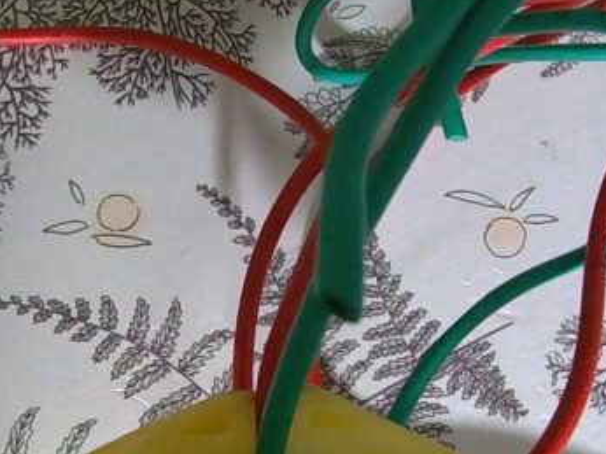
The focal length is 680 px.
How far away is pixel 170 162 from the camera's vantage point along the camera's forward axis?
0.414 ft

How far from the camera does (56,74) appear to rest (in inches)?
4.94

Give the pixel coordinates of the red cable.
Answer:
(601, 263)

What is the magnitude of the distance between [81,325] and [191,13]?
0.063 m

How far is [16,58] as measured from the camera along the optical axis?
12.5 cm

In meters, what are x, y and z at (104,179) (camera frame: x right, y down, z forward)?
(-0.037, -0.009, 0.124)

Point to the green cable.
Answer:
(426,53)

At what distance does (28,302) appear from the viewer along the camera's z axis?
0.387 feet

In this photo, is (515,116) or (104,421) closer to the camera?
(104,421)

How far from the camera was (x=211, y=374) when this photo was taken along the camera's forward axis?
0.121 meters

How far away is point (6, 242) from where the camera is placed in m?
0.119

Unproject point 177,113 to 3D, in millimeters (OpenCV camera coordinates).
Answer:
(-24, -22, 128)

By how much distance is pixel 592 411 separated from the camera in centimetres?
13.1

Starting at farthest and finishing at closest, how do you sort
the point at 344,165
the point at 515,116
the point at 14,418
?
the point at 515,116 > the point at 14,418 > the point at 344,165

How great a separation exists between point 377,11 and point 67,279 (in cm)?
8.0

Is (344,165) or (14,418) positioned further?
(14,418)

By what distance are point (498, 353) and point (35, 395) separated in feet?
0.271

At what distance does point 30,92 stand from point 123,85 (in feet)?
0.057

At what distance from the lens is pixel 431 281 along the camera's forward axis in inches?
5.12
